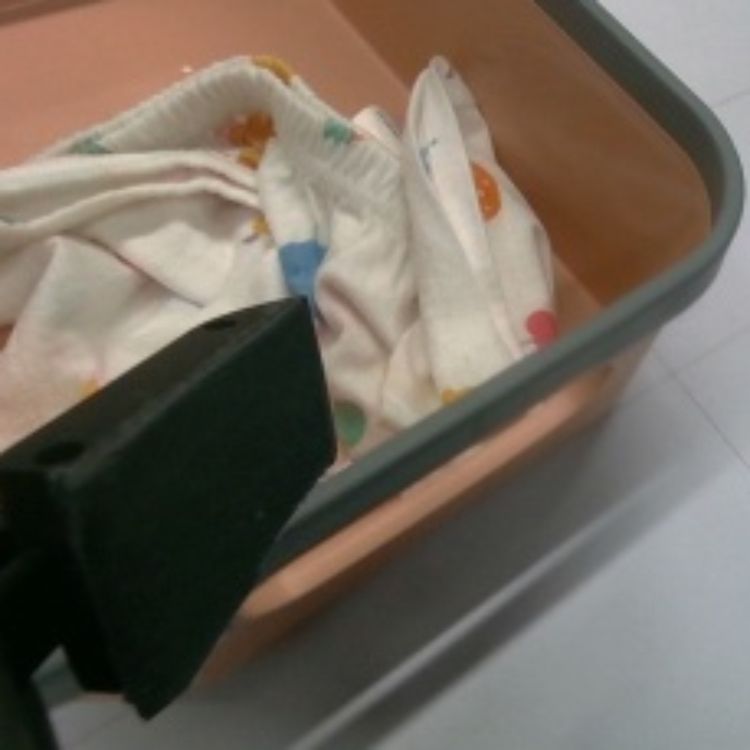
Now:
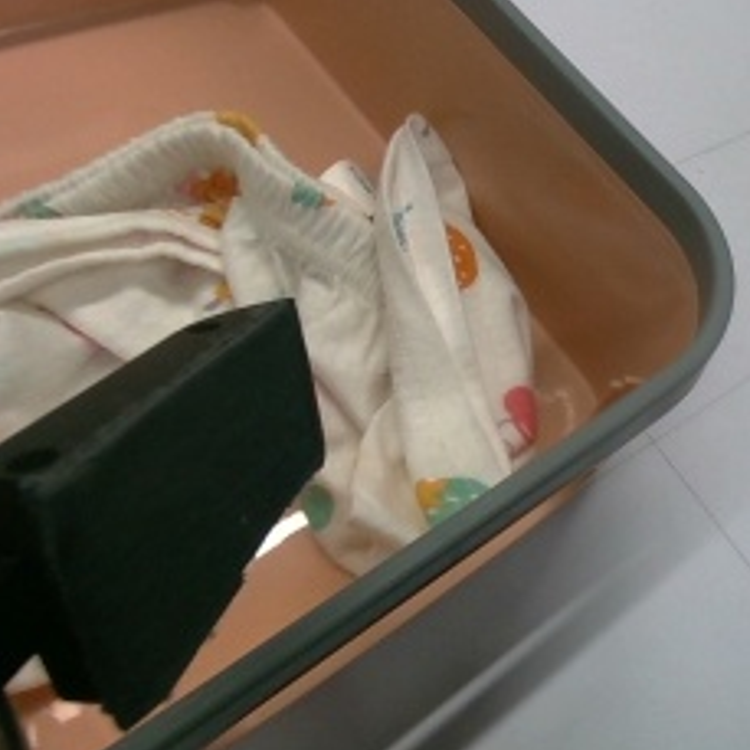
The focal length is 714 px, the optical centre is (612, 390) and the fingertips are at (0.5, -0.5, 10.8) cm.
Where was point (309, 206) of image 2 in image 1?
[340, 141]
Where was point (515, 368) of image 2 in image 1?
[537, 293]
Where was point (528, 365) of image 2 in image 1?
[549, 291]
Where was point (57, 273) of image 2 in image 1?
[109, 205]
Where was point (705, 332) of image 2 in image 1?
[714, 234]
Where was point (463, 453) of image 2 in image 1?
[487, 366]
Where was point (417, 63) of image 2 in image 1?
[441, 8]
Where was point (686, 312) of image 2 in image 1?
[697, 226]
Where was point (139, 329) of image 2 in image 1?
[184, 259]
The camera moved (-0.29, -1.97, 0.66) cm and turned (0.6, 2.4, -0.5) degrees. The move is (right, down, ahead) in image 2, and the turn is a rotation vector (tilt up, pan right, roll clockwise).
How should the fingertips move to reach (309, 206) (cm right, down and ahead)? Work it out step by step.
Same point in image 1: (340, 141)
Lens distortion: small
Without the rotation = (340, 141) rotated by (-0.6, -2.4, 0.5) degrees = (308, 143)
Parallax in y = 143 - 206 = -63 px
Pixels from centre = 143 - 390 = -247 px
Depth = (focal length · move down - pixels from centre · move ahead) / parallax = (714 · (-1.97) - (-247) · 0.66) / (-63) = (-1406.58 - (-163.02)) / (-63) = -1243.56 / (-63) = 19.7 cm
Right of the camera = (x - centre x) · depth / focal length = (309 - 612) · 19.7 / 714 = -8.4 cm
Down from the camera = (y - centre y) · depth / focal length = (206 - 390) · 19.7 / 714 = -5.1 cm
From the fingertips = (right, down, depth) - fingertips = (-8.4, -5.1, 19.7) - (0.5, -0.5, 10.8) = (-8.9, -4.6, 8.9) cm
Between the fingers? no
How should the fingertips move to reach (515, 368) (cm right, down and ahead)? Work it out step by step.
Same point in image 1: (537, 293)
Lens distortion: small
Without the rotation = (537, 293) rotated by (-0.6, -2.4, 0.5) degrees = (508, 299)
Parallax in y = 299 - 368 = -69 px
Pixels from centre = 299 - 390 = -91 px
Depth = (focal length · move down - pixels from centre · move ahead) / parallax = (714 · (-1.97) - (-91) · 0.66) / (-69) = (-1406.58 - (-60.06)) / (-69) = -1346.52 / (-69) = 19.5 cm
Right of the camera = (x - centre x) · depth / focal length = (515 - 612) · 19.5 / 714 = -2.6 cm
Down from the camera = (y - centre y) · depth / focal length = (368 - 390) · 19.5 / 714 = -0.6 cm
From the fingertips = (right, down, depth) - fingertips = (-2.6, -0.6, 19.5) - (0.5, -0.5, 10.8) = (-3.1, -0.1, 8.7) cm
Between the fingers? no
